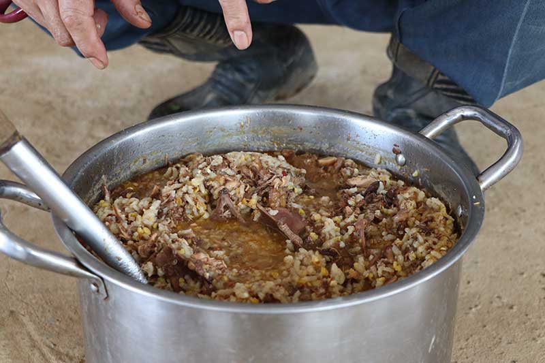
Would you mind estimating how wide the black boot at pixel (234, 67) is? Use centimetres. Approx. 11.2 centimetres
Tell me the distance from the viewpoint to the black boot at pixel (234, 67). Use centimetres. Approx. 142.8 centimetres
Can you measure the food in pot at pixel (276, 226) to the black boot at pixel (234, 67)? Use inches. Approx. 20.0 inches
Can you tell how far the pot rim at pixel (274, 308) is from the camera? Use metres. Approx. 0.792 metres
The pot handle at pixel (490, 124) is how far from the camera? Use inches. Approx. 38.9 inches
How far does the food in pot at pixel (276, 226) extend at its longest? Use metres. Approx. 0.303 metres
